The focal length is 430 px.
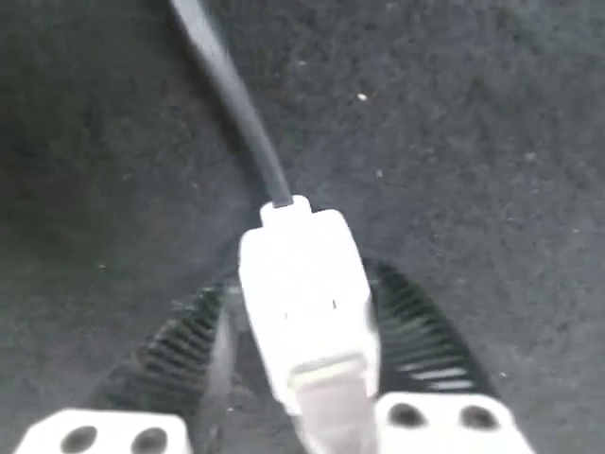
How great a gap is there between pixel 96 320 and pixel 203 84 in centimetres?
7.8

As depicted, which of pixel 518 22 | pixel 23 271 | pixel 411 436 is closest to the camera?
pixel 411 436

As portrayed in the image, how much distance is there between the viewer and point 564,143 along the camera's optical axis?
0.11 meters

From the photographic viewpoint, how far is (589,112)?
103 mm

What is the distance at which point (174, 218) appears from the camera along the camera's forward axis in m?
0.11

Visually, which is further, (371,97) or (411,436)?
(371,97)

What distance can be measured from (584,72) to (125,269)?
0.412ft

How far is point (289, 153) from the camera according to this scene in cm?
10.6

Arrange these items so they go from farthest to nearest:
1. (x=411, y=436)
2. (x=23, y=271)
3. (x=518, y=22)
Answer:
1. (x=23, y=271)
2. (x=518, y=22)
3. (x=411, y=436)

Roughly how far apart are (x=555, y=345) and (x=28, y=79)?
0.17m

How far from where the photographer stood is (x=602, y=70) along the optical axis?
0.10m

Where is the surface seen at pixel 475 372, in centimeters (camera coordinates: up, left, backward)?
(-3.0, -3.5, -8.4)

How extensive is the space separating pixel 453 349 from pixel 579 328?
0.07 meters

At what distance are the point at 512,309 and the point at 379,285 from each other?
0.05m

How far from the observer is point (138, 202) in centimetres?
11.2

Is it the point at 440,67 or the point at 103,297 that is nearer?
the point at 440,67

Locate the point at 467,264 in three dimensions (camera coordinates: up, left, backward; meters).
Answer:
(-0.012, -0.048, -0.123)

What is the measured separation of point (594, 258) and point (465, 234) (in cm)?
3.9

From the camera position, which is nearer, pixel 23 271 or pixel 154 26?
pixel 154 26

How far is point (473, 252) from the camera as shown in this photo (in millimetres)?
121

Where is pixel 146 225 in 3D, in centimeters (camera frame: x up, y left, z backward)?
(-0.1, 4.0, -11.5)

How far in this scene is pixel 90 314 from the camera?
12.8 centimetres

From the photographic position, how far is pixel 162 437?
7.3 cm
